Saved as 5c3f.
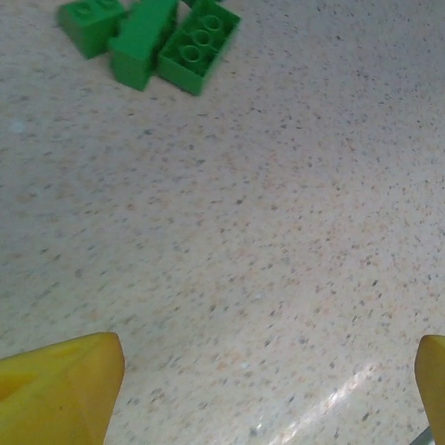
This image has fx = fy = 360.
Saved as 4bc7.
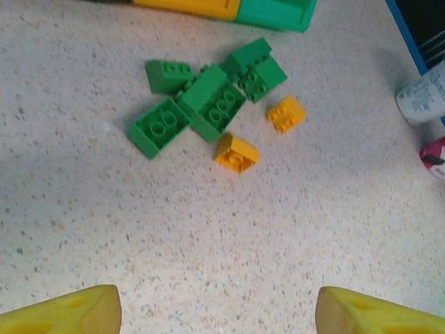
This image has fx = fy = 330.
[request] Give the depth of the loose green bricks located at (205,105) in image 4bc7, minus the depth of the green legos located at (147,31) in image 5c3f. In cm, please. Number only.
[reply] 11
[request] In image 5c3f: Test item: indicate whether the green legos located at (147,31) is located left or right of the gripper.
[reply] left
